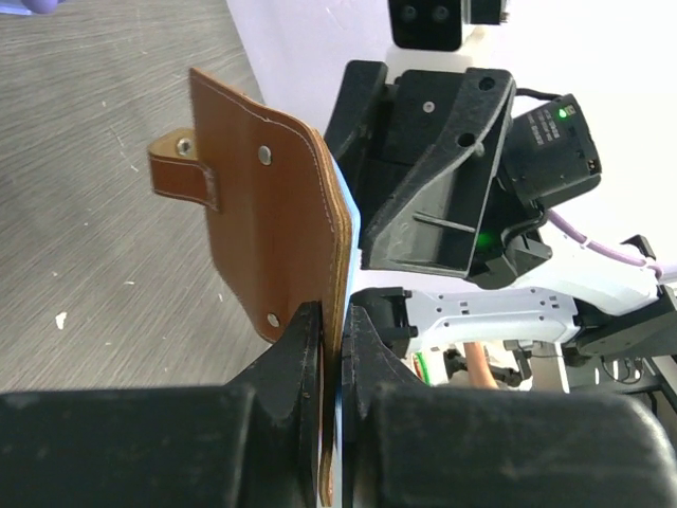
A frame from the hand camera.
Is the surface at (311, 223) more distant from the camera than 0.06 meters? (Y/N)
Y

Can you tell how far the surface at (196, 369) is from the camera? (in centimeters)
37.7

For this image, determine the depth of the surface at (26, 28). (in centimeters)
28.7

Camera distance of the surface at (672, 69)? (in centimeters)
65.2

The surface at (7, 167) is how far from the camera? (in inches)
9.9

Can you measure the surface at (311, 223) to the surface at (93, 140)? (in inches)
10.2

